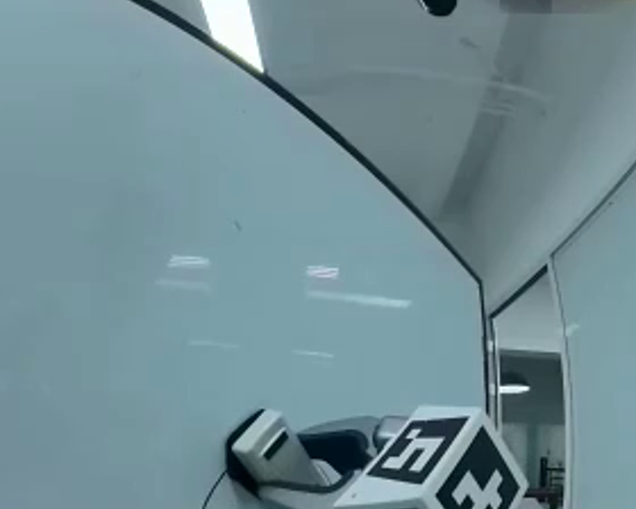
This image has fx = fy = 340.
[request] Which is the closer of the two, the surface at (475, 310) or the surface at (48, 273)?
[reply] surface at (48, 273)
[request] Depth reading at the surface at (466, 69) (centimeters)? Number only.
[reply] 219.8
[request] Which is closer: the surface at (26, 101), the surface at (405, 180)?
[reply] surface at (26, 101)
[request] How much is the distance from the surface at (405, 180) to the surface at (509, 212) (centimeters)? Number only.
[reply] 92.5
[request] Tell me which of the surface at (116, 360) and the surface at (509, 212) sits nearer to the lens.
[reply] surface at (116, 360)
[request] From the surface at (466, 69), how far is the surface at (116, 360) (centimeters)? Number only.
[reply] 261.7
